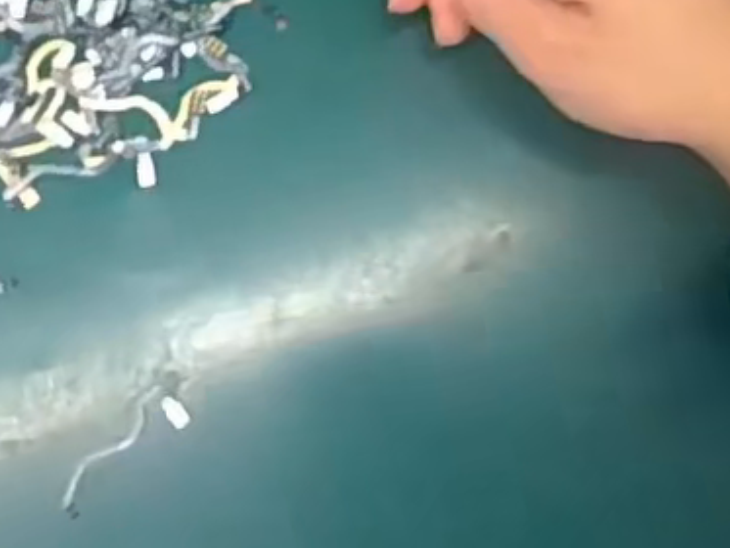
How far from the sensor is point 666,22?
342mm

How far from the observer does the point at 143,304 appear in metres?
0.39

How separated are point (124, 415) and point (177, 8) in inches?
5.66

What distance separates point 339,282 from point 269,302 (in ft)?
0.09

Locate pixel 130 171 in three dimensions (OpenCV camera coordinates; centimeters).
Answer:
(-8.2, -3.6, 39.0)

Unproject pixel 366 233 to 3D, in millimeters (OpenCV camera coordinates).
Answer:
(1, -14, 398)

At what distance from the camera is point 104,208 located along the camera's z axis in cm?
39.1

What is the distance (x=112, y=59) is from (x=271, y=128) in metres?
0.06

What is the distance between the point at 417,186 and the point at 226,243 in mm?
71

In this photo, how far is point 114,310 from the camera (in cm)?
39.1

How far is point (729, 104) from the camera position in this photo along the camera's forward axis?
0.35 metres

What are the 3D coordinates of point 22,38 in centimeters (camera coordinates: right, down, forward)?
(-11.9, -8.2, 38.9)

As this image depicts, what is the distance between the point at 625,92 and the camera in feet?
1.15

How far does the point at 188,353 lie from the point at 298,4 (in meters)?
0.13

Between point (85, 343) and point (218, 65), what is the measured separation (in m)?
0.11

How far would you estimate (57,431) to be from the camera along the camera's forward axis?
38.6cm

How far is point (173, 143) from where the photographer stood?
392mm

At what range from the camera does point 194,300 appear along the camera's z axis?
0.39 m
